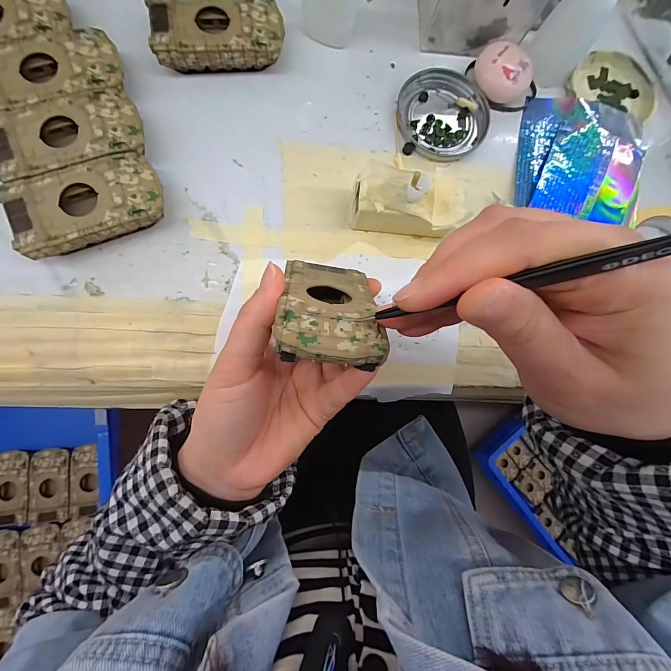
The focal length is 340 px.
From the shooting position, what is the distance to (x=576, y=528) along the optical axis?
0.839ft

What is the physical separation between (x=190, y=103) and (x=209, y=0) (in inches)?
2.86

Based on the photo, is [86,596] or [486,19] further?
[486,19]

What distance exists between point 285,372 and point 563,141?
31.4cm

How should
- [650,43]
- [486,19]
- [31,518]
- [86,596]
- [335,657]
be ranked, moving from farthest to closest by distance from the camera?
1. [31,518]
2. [650,43]
3. [486,19]
4. [86,596]
5. [335,657]

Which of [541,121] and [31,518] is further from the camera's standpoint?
[31,518]

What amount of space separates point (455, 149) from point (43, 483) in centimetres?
65.4

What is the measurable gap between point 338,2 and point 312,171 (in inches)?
5.33

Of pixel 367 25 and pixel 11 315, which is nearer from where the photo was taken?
pixel 11 315

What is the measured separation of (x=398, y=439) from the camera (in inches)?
16.47

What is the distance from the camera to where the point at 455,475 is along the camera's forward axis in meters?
0.420

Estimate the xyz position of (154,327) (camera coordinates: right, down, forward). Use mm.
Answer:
(-129, -5, 240)

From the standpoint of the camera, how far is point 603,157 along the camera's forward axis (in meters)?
0.290

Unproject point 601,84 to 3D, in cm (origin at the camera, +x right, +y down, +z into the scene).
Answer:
(24.7, -23.4, 31.6)

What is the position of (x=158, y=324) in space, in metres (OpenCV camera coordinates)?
(-0.127, -0.008, 0.241)

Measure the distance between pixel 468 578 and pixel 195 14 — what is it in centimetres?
43.1

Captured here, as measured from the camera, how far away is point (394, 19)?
0.306 meters

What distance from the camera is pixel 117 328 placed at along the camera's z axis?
236mm

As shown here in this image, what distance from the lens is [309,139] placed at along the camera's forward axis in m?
0.280

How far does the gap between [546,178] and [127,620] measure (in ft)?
1.344

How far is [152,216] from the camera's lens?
0.238 metres

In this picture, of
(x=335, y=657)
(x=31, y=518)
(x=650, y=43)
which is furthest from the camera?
(x=31, y=518)

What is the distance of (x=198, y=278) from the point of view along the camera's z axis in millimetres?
255
